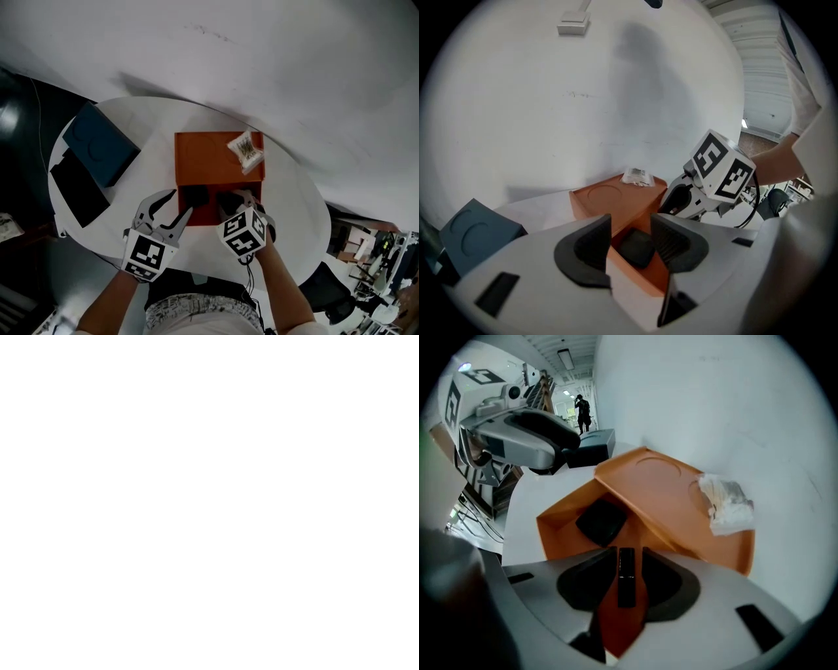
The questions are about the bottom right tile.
How distant is the squarish black compact at pixel <602, 521> from the spot at pixel <594, 543>? Answer in cm.
Answer: Just about 3.9 cm.
Estimate the distance from the camera to the squarish black compact at pixel <602, 521>. Answer in cm.
Answer: The squarish black compact at pixel <602, 521> sits about 15.1 cm away.
Depth estimate for the spot at pixel <626, 530>, please. Answer in cm.
Answer: Close to 16.0 cm.
Along the viewing direction, how far away is the spot at pixel <678, 539>? Answer in cm.
Answer: Roughly 9.0 cm.
